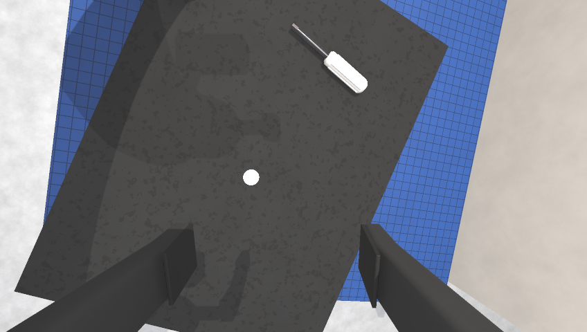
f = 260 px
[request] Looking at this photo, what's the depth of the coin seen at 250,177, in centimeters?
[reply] 38.6 cm
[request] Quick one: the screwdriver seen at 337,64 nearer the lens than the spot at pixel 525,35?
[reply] yes
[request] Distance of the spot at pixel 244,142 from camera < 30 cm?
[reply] no
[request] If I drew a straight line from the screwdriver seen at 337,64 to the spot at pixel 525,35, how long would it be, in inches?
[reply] 18.2 in
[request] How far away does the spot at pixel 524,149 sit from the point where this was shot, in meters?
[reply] 0.512 m
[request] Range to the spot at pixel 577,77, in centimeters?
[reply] 44.8 cm
